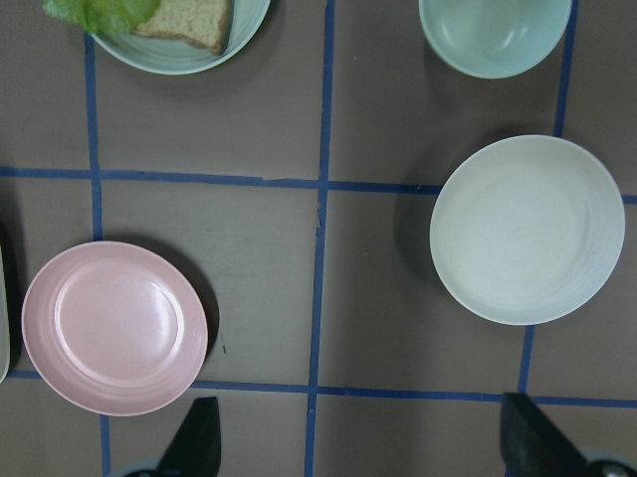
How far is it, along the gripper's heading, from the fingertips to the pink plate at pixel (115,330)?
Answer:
35.8 cm forward.
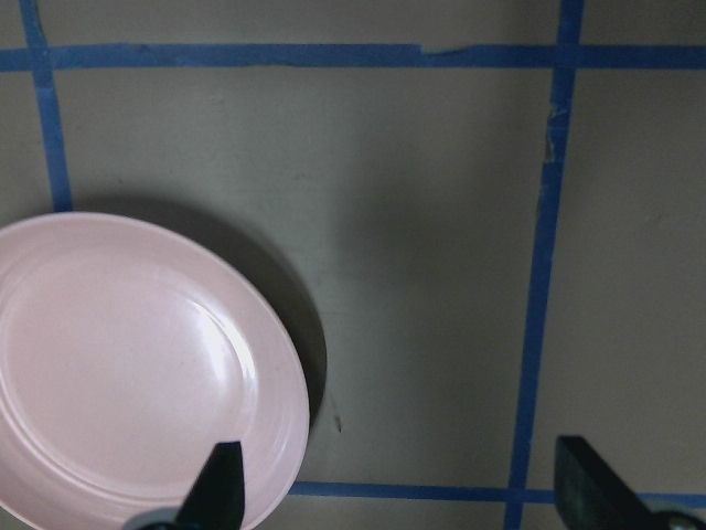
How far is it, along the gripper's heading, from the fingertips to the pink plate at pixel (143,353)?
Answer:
10.1 cm forward.
